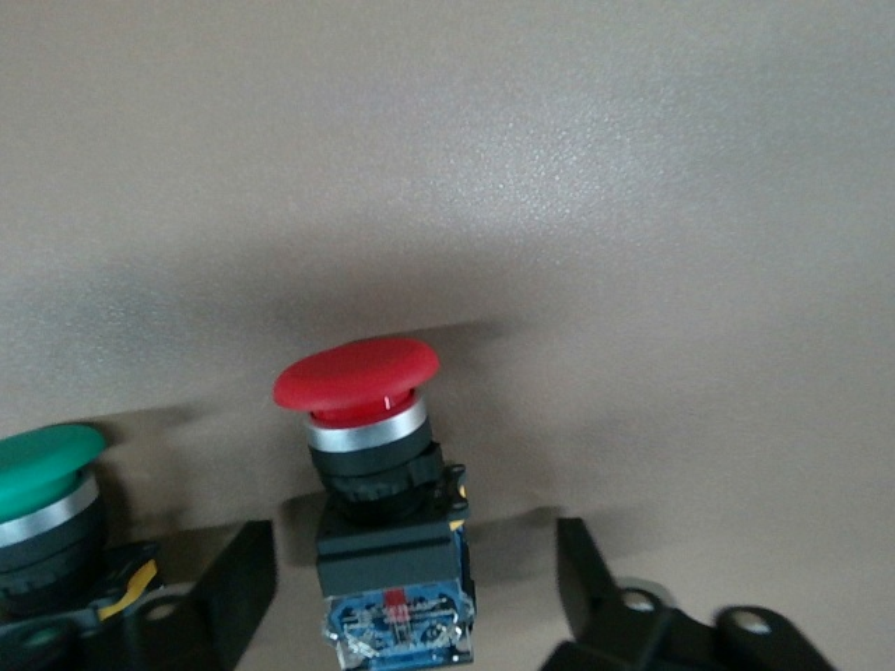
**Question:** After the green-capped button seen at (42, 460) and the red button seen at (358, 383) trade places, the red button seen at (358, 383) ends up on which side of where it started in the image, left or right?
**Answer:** left

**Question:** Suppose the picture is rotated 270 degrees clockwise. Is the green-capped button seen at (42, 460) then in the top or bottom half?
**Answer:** bottom

